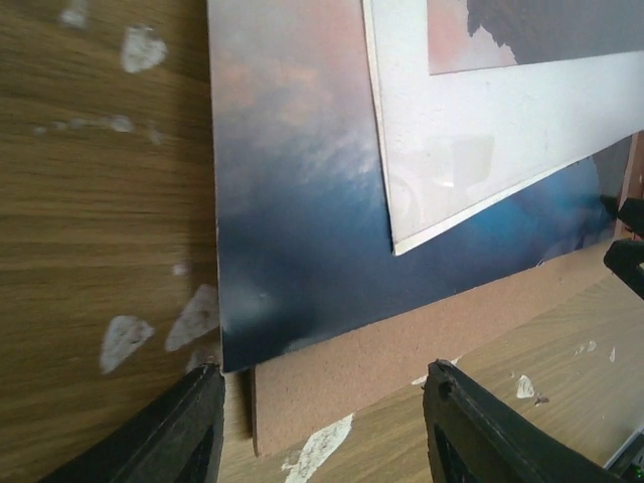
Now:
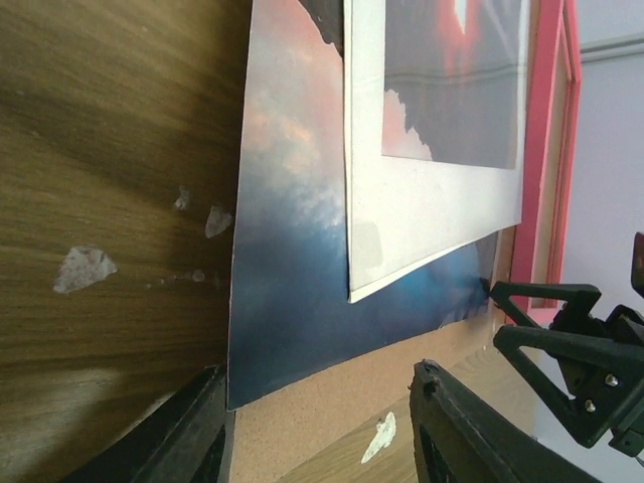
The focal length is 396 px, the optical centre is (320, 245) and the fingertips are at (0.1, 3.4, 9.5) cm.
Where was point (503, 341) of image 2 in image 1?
[616, 261]
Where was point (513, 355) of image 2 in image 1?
[630, 274]
